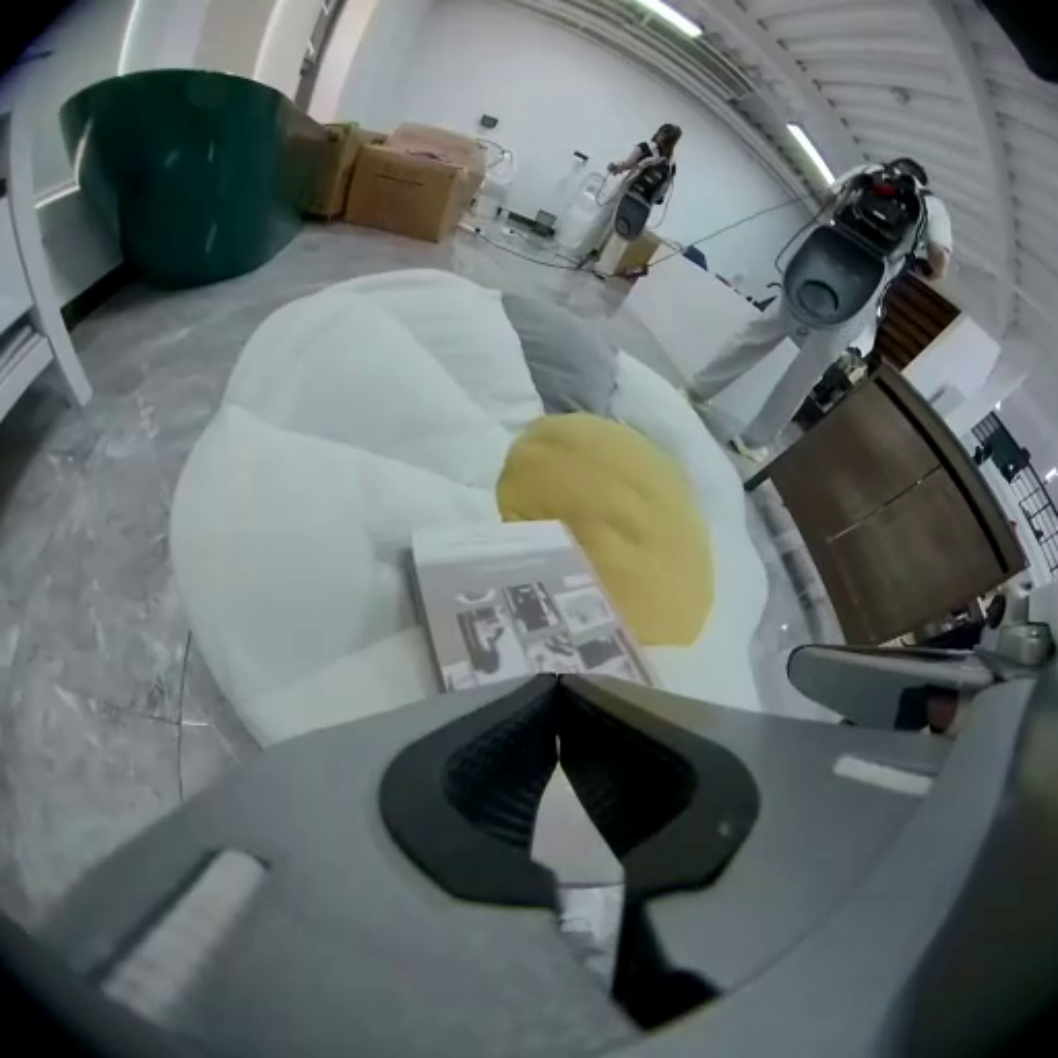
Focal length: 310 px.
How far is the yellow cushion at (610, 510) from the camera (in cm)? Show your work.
Actual span ≈ 35.3 cm
Endpoints: (526, 433), (712, 603)
Span in the image = √((712 − 526)² + (603 − 433)²) = 252 px
Depth = focal length × actual span ÷ span in the image = 310 × 35.3 ÷ 252 = 43.4 cm
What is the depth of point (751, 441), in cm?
142.7
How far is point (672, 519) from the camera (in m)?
0.437
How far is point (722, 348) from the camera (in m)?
1.378
